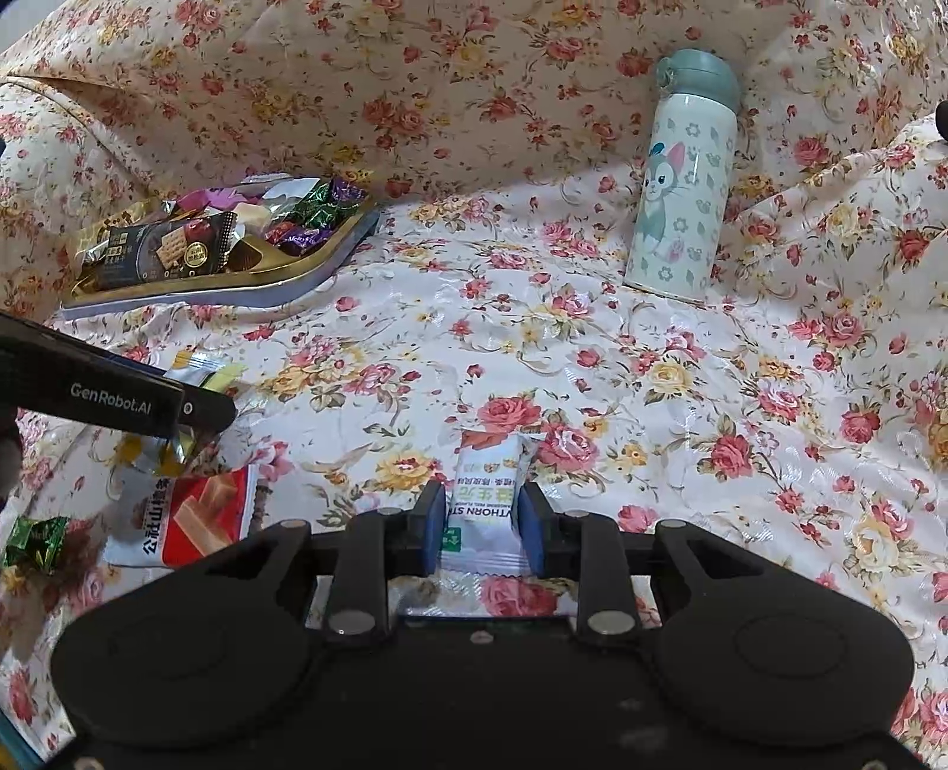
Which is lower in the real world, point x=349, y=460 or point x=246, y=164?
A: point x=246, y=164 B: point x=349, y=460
B
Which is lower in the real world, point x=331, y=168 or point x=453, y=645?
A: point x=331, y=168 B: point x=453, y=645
A
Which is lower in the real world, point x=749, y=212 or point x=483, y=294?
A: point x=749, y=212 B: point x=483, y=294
B
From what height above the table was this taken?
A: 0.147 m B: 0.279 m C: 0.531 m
A
